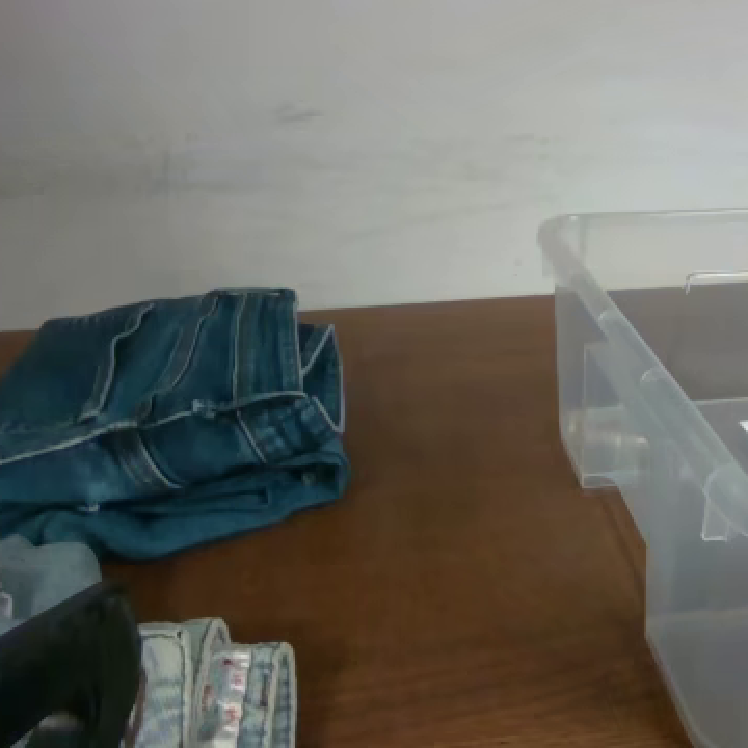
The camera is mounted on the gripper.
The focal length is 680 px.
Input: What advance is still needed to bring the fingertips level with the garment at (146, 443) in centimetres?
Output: Around 20.4 centimetres forward.
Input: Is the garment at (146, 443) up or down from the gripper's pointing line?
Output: The gripper should go down.
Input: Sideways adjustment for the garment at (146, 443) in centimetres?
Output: I'd say 15.4 centimetres to the left.
